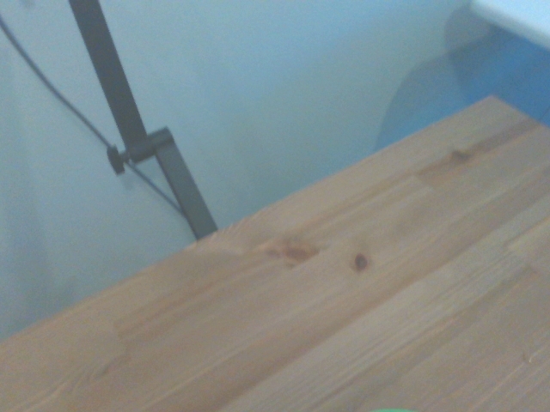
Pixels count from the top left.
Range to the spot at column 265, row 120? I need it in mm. Approximately 844mm.
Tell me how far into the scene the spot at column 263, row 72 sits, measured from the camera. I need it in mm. The depth is 782mm.
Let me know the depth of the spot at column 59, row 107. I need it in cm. Around 62.3cm.
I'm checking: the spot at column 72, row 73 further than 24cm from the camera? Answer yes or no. Yes.
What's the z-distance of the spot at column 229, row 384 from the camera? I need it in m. I'd say 0.414m.
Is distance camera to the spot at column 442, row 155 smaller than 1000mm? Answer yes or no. Yes.
